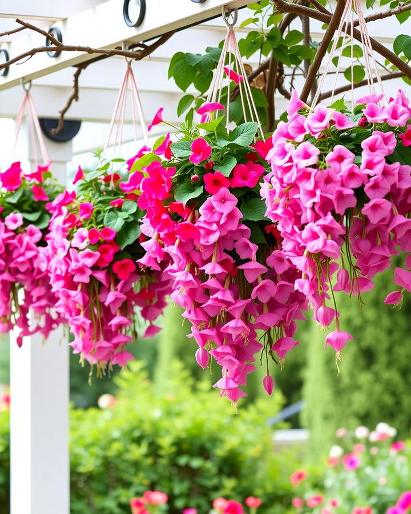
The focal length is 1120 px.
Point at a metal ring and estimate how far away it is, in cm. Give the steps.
Pixel: (57, 37)
Edges: (52, 56), (55, 27)
Apparent size = √((55 − 52)² + (56 − 27)²) = 29 px
Actual size ≈ 6.8 cm
Depth = focal length × actual size / apparent size = 1120 × 6.8 / 29 = 262.6 cm
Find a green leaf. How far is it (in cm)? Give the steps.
Pixel: (184, 74)
Edges: (181, 59), (185, 90)
Apparent size = √((185 − 181)² + (90 − 59)²) = 31 px
Actual size ≈ 6.6 cm
Depth = focal length × actual size / apparent size = 1120 × 6.6 / 31 = 238.5 cm
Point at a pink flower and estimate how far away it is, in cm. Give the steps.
Pixel: (246, 175)
Edges: (226, 186), (264, 167)
Apparent size = √((264 − 226)² + (186 − 167)²) = 42 px
Actual size ≈ 7.2 cm
Depth = focal length × actual size / apparent size = 1120 × 7.2 / 42 = 192.0 cm
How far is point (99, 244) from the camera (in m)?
2.243
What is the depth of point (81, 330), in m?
2.266
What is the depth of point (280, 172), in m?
1.790
